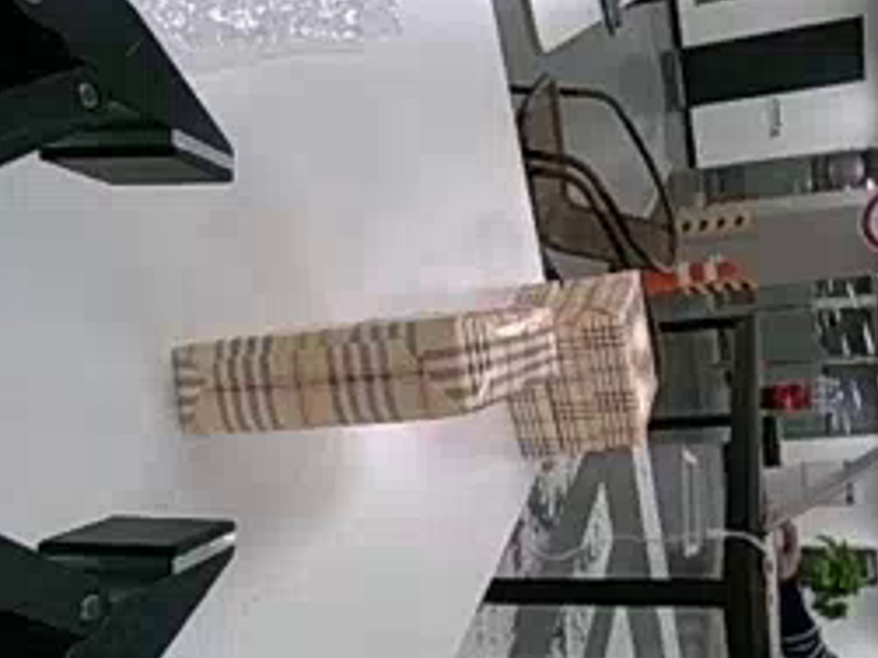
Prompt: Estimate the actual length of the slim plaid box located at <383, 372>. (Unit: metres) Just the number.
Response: 0.140

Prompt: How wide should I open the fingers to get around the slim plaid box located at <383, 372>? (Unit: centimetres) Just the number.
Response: 3.0

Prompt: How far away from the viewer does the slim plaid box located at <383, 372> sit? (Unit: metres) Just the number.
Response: 0.232

